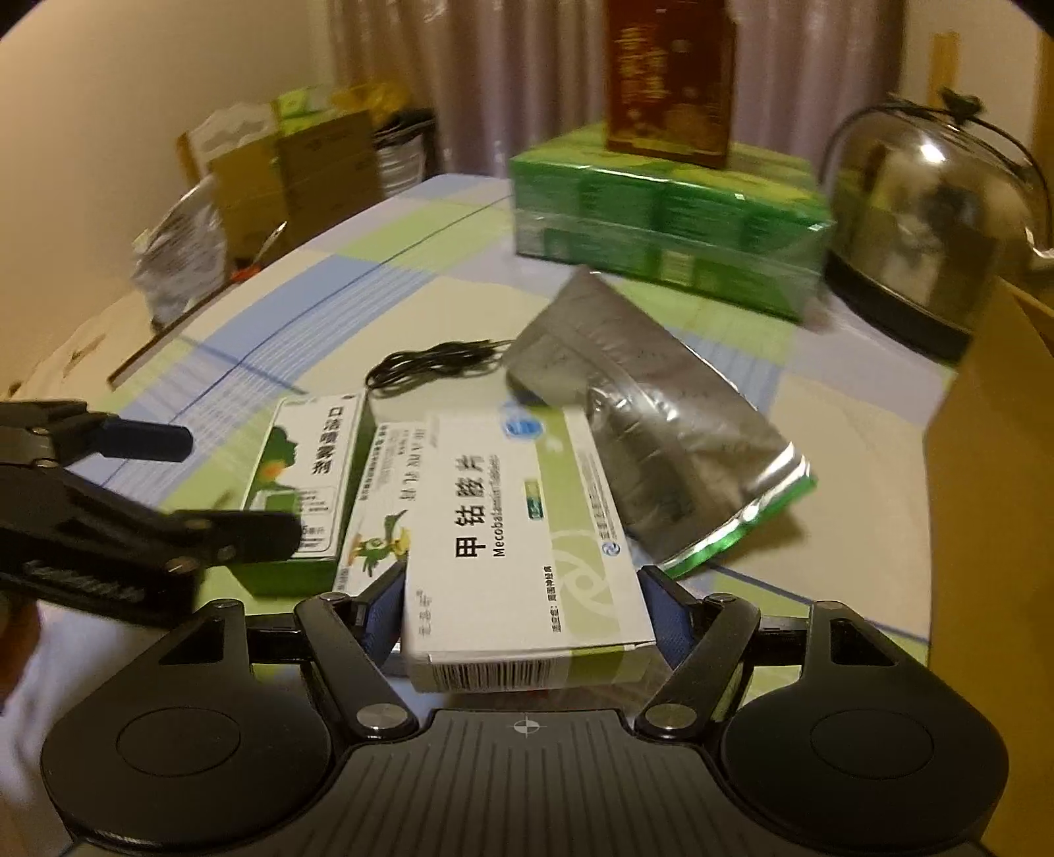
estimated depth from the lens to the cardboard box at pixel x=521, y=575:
128mm
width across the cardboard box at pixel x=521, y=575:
60mm
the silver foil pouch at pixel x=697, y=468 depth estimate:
207mm
